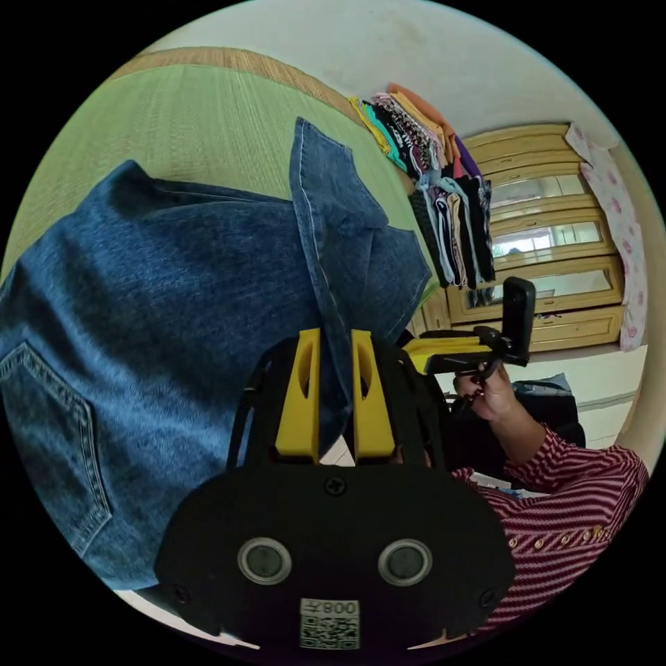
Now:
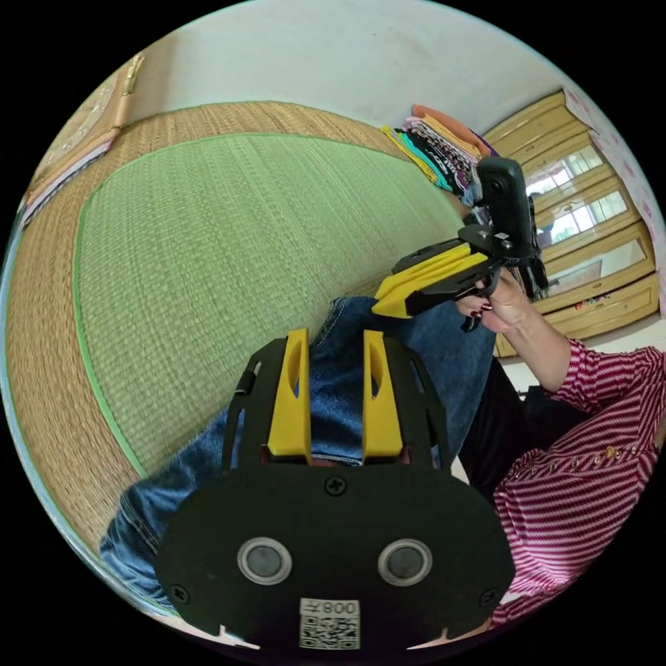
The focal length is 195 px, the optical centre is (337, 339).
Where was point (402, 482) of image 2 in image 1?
on the gripper
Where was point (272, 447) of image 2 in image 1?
on the gripper
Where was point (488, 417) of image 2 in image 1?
hidden
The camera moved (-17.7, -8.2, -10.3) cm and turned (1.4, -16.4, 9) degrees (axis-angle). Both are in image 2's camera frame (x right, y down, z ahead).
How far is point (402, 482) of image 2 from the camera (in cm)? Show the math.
Match in image 1: it moves with the camera, so can't triangulate
Estimated depth ~ 4.7 cm
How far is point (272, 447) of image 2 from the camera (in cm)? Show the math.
Match in image 1: it moves with the camera, so can't triangulate
Estimated depth ~ 6.3 cm
